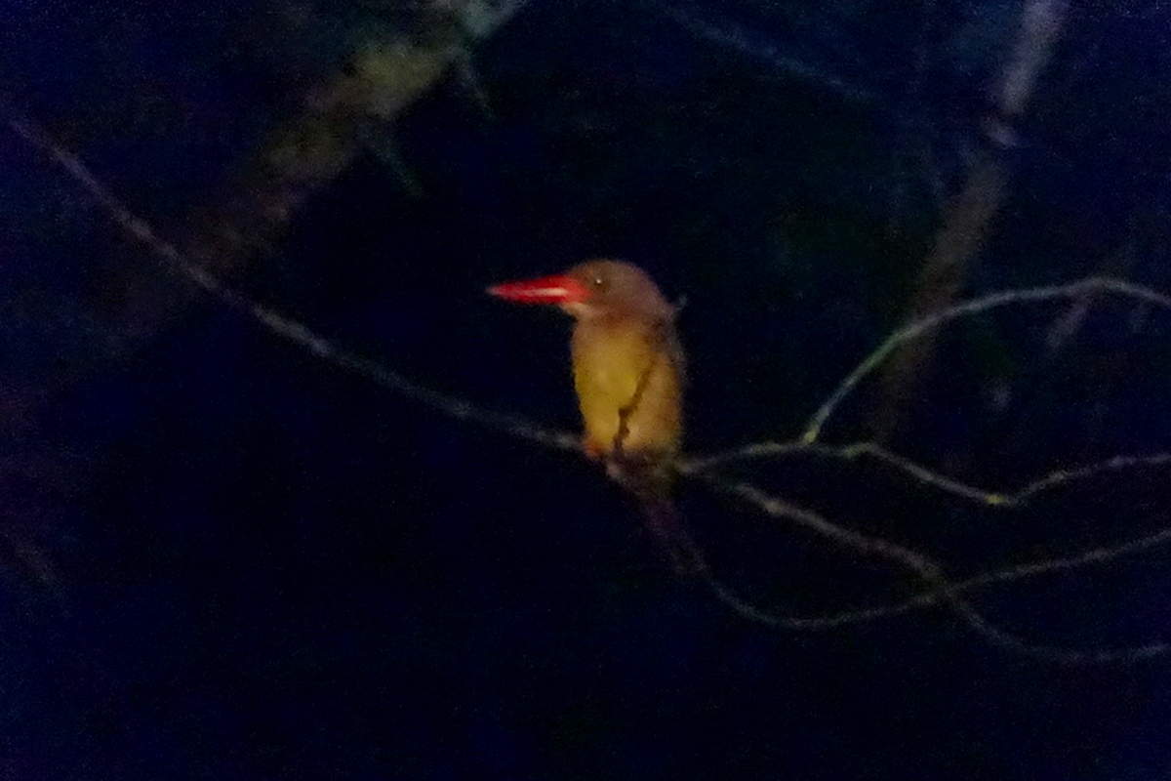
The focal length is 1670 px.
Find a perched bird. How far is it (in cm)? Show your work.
Pixel: (625, 382)
Endpoints: (585, 263), (687, 571)
Span in pixels = sqrt((687 - 585)^2 + (571 - 263)^2) = 324 px
True span: about 20.0 cm
Depth = focal length * true span / span in pixels = 1670 * 20.0 / 324 = 103.1 cm
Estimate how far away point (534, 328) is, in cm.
103.2
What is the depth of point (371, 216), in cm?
101.5
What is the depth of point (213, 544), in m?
1.063
